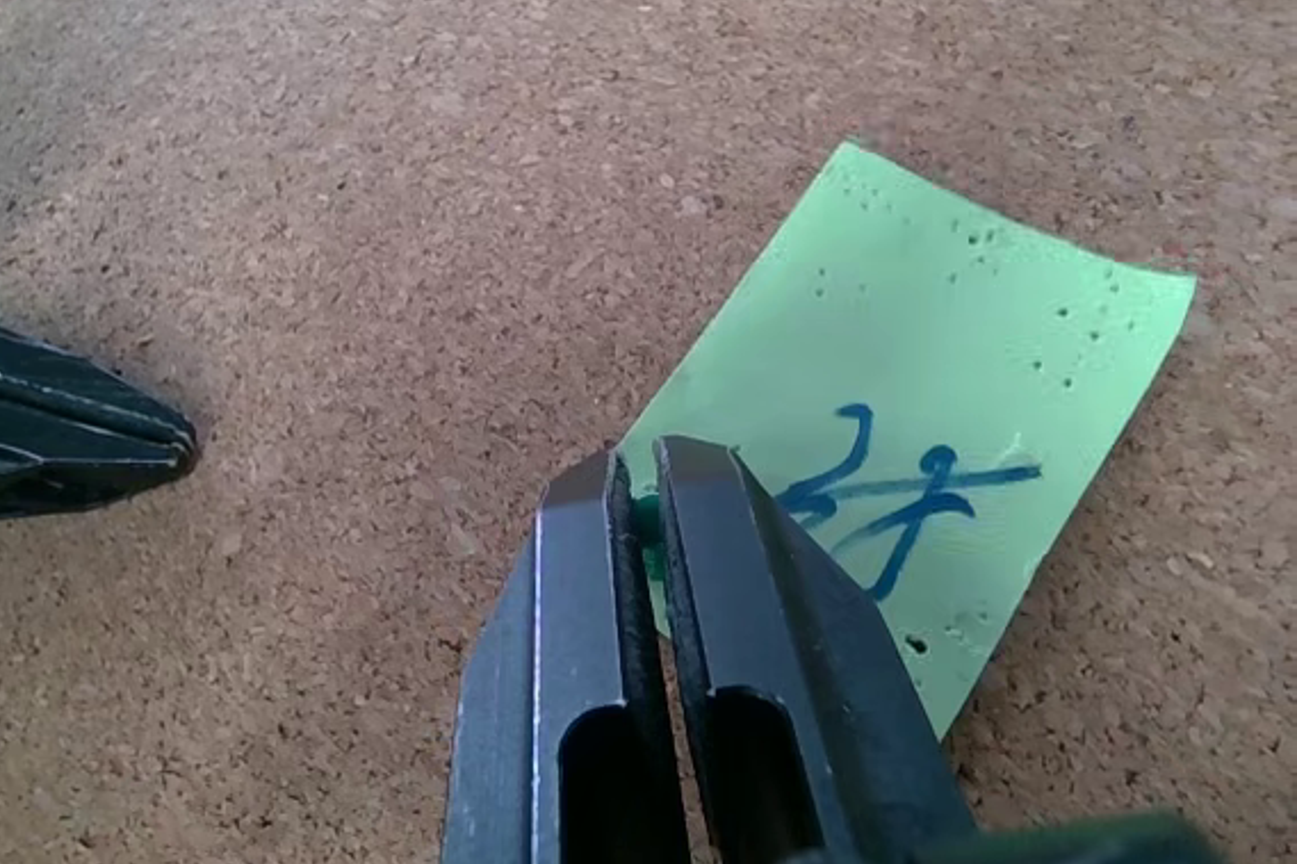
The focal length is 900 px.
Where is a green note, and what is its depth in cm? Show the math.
Location: (924, 370)
Edge pixels: (723, 306), (1072, 509)
Apparent span = √((1072 - 723)² + (509 - 306)²) = 404 px
Actual span ≈ 5.3 cm
Distance = focal length · actual span / apparent span = 900 · 5.3 / 404 = 11.8 cm
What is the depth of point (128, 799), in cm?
11.9
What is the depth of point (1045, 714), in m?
0.102
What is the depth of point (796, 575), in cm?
7.3
